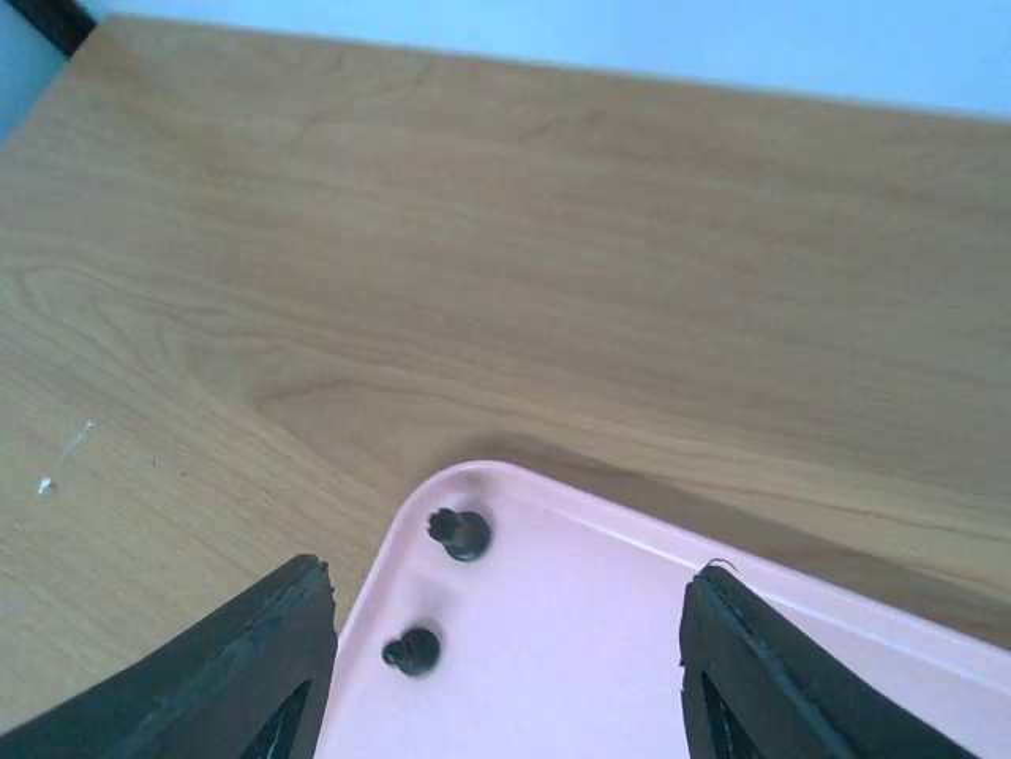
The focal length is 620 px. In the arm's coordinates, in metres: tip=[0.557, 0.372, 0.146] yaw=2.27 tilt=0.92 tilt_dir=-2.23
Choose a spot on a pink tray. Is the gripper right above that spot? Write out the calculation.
Pink tray: at (556, 628)
Where the gripper would land: (612, 634)
Error right in the picture ~ -0.018 m
Error up in the picture ~ 0.002 m
Picture right, in the arm's axes = (cos(yaw), sin(yaw)) = (cos(2.27), sin(2.27)) = (-0.644, 0.765)
Picture up, in the arm's axes = (-sin(yaw), cos(yaw)) = (-0.765, -0.644)
Move = error right * picture right + error up * picture up = -0.018 * (-0.644, 0.765) + 0.002 * (-0.765, -0.644) = (0.010, -0.015) m
Target = tip + move = (0.557, 0.372) + (0.010, -0.015) = (0.567, 0.357) m
Distance to move = sqrt(0.010**2 + (-0.015)**2) = 0.018 m
Lined up (within 0.02 m)? 0.018 < 0.02, so yes
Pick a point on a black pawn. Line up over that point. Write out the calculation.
Black pawn: at (465, 533)
Where the gripper would land: (612, 634)
Error right in the picture ~ -0.045 m
Error up in the picture ~ 0.031 m
Picture right, in the arm's axes = (cos(yaw), sin(yaw)) = (cos(2.27), sin(2.27)) = (-0.644, 0.765)
Picture up, in the arm's axes = (-sin(yaw), cos(yaw)) = (-0.765, -0.644)
Move = error right * picture right + error up * picture up = -0.045 * (-0.644, 0.765) + 0.031 * (-0.765, -0.644) = (0.005, -0.054) m
Target = tip + move = (0.557, 0.372) + (0.005, -0.054) = (0.562, 0.318) m
Distance to move = sqrt(0.005**2 + (-0.054)**2) = 0.054 m
Lined up before the move (within 0.02 m)? 0.054 >= 0.02, so no
